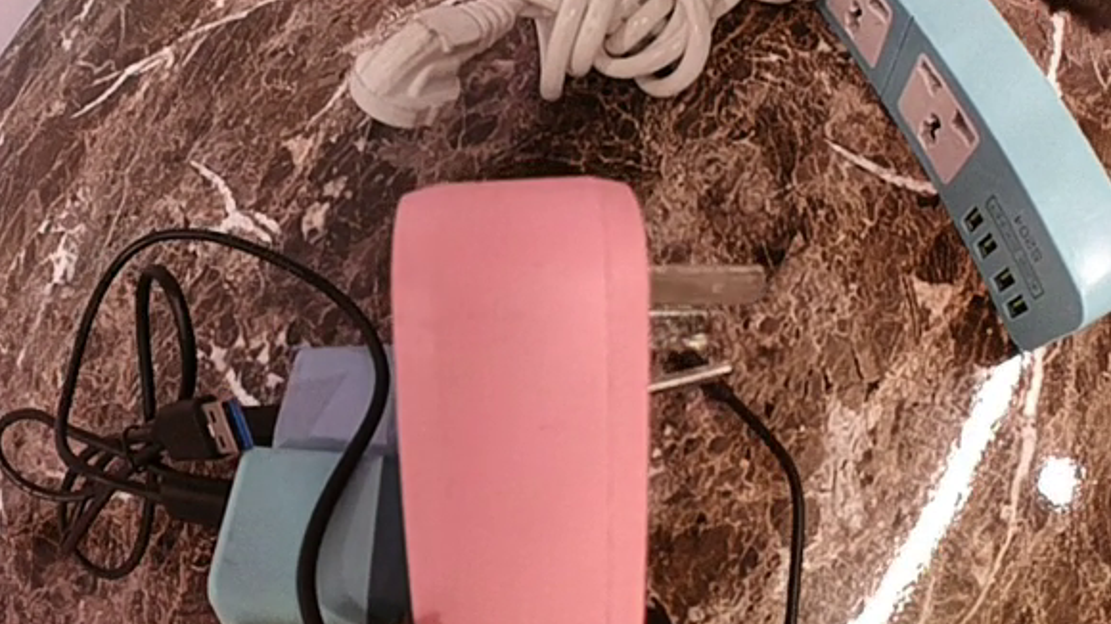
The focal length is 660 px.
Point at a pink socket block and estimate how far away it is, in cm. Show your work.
Pixel: (521, 278)
Opposite edges: (401, 465), (646, 465)
Apparent size = 646 − 401 = 245 px
True size ≈ 2.9 cm
Depth = focal length × true size / apparent size = 660 × 2.9 / 245 = 7.8 cm
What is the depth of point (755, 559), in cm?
17.7
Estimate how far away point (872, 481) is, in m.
0.17
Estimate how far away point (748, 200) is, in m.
0.21
